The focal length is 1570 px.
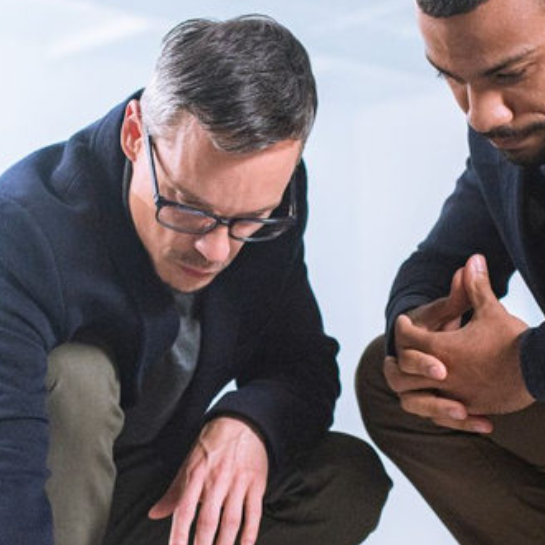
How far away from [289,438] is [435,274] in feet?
1.00

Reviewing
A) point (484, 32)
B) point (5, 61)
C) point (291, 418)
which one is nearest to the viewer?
point (484, 32)

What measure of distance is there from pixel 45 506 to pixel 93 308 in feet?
1.31

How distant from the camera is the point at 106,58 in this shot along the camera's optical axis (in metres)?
9.01

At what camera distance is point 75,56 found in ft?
29.3

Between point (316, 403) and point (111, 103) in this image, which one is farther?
point (111, 103)

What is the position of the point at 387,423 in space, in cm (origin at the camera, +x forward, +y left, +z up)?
(208, -15, -20)

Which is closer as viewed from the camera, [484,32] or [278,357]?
[484,32]

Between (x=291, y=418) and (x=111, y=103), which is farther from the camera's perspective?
(x=111, y=103)

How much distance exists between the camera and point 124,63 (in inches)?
354

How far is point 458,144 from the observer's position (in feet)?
30.9

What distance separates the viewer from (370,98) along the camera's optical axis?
9811 mm

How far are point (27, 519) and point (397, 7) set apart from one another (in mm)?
7523

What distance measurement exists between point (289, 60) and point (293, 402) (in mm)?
490

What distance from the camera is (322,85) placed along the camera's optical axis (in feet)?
31.9

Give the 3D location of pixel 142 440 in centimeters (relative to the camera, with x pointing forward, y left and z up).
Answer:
(212, 17, -22)

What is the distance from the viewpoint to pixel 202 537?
181 centimetres

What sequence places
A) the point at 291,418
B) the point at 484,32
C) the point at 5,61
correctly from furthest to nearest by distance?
the point at 5,61 → the point at 291,418 → the point at 484,32

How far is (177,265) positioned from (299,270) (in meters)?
0.33

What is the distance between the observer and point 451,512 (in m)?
2.04

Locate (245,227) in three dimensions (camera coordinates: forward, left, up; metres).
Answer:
(1.83, 0.03, 0.05)

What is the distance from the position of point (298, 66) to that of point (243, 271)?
359mm

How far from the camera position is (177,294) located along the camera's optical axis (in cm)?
203
